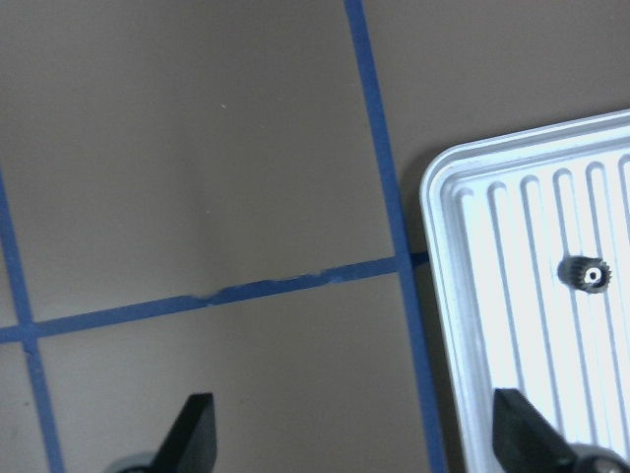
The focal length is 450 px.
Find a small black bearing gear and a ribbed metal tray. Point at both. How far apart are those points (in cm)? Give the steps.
Small black bearing gear: at (587, 275), depth ≈ 27.0 cm
Ribbed metal tray: at (515, 202), depth ≈ 27.9 cm
Difference across the image ≈ 5.9 cm
Depth difference = 27.9 − 27.0 = 0.9 cm
Straight-line distance = √(difference across the image² + depth difference²) = √(5.9² + 0.9²) = 6.0 cm
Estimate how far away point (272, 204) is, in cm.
28.2
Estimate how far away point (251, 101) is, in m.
0.278
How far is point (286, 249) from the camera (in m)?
0.283
